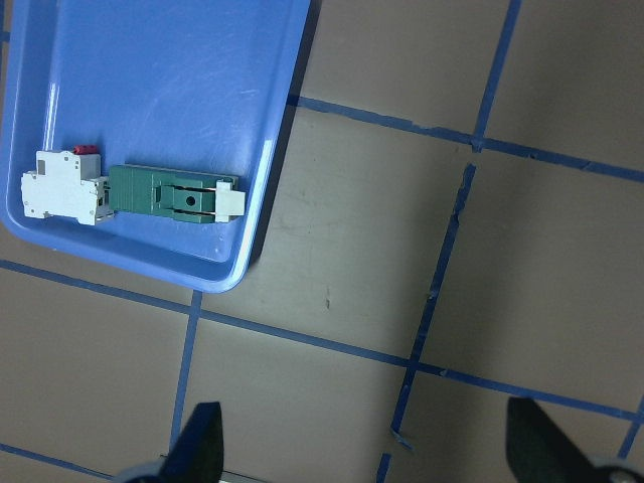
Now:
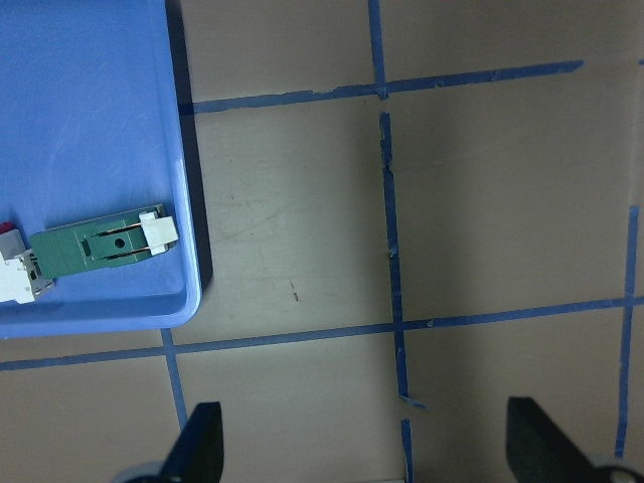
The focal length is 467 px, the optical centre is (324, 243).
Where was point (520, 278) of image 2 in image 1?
[543, 360]
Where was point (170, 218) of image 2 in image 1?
[243, 194]
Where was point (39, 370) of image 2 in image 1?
[70, 288]
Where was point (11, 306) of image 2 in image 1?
[68, 222]
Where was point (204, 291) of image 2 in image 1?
[248, 270]
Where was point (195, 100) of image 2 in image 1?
[303, 94]
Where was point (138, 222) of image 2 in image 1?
[213, 188]
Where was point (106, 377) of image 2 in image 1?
[128, 316]
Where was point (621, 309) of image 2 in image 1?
[628, 423]
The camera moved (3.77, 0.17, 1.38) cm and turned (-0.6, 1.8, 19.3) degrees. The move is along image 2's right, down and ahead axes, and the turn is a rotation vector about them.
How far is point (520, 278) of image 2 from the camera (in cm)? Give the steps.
Match in image 1: (543, 360)
Lens distortion: small
Corrected for the turn = (543, 360) rotated by (0.6, -1.8, -19.3) degrees = (550, 278)
Disparity in x = 550 - 520 = 30 px
Pixels from centre = 550 - 324 = 226 px
Depth = (focal length * move right - pixels from centre * move ahead) / disparity = (467 * 3.77 - 226 * 1.38) / 30 = (1760.59 - 311.88) / 30 = 1448.71 / 30 = 48.3 cm
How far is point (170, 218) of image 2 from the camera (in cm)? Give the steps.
Match in image 1: (243, 194)
Lens distortion: small
Corrected for the turn = (243, 194) rotated by (0.6, -1.8, -19.3) degrees = (215, 221)
Disparity in x = 215 - 170 = 45 px
Pixels from centre = 215 - 324 = -109 px
Depth = (focal length * move right - pixels from centre * move ahead) / disparity = (467 * 3.77 - (-109) * 1.38) / 45 = (1760.59 - (-150.42)) / 45 = 1911.01 / 45 = 42.5 cm
